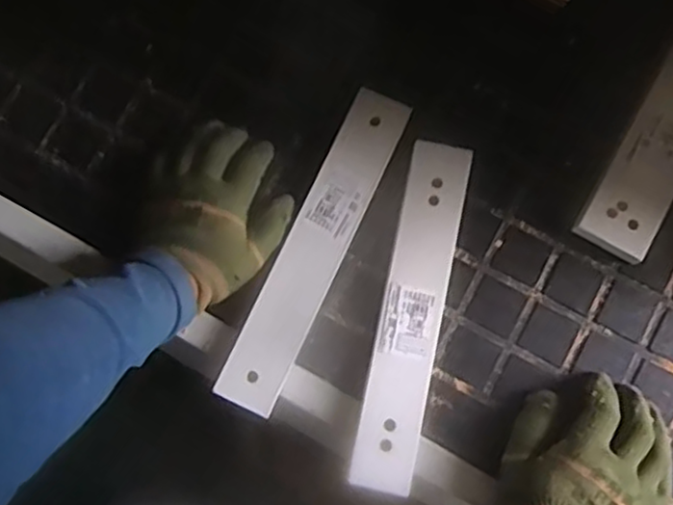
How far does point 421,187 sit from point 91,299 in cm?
29.3

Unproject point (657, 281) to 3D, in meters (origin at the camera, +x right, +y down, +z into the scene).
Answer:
(0.278, 0.026, 0.623)

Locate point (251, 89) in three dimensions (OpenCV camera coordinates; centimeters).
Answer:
(-7.9, -15.2, 65.7)

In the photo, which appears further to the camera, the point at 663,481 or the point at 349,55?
the point at 349,55

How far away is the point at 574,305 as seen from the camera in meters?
0.620

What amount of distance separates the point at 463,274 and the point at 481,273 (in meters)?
0.017

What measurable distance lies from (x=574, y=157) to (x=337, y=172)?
216 mm

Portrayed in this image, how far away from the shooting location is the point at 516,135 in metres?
0.654

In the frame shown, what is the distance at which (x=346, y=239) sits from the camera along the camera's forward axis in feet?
1.996

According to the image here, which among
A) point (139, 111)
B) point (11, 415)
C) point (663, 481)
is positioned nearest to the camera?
point (11, 415)

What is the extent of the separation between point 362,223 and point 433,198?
66 mm

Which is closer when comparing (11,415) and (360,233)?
(11,415)

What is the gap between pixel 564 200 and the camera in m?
0.636

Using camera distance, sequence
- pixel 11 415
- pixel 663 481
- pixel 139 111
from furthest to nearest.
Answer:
pixel 139 111 > pixel 663 481 > pixel 11 415

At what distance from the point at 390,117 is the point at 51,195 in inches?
12.30

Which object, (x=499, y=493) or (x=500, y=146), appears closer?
(x=499, y=493)

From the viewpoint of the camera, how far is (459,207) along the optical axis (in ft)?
2.025

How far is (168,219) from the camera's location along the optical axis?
572mm

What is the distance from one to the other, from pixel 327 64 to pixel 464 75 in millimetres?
127

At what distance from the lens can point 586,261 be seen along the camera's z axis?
627 millimetres

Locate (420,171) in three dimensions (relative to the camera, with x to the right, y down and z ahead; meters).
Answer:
(0.073, -0.071, 0.622)

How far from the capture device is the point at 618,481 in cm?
54.0

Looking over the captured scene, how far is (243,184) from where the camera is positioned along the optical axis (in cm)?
59.3
